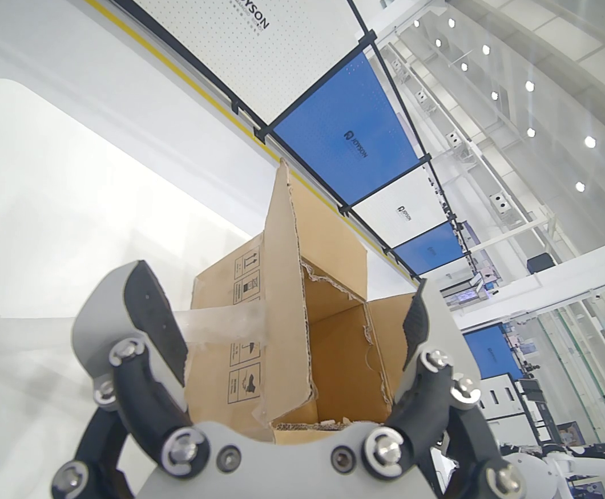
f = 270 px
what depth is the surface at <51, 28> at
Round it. 1.2 meters
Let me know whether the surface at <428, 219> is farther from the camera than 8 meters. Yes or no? No
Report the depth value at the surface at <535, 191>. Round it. 5.7 meters
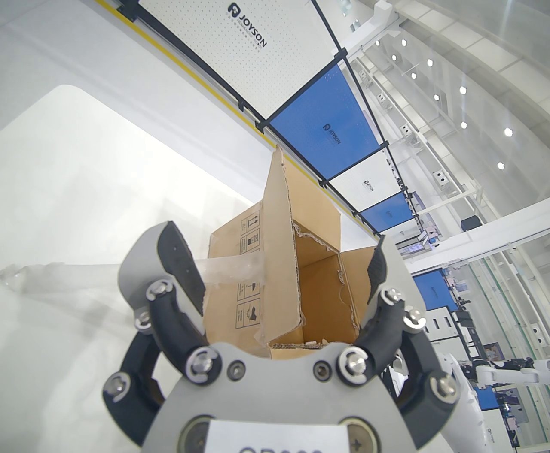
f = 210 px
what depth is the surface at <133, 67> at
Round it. 1.3 meters
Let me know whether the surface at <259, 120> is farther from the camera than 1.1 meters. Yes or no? Yes
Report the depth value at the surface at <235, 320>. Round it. 0.3 meters
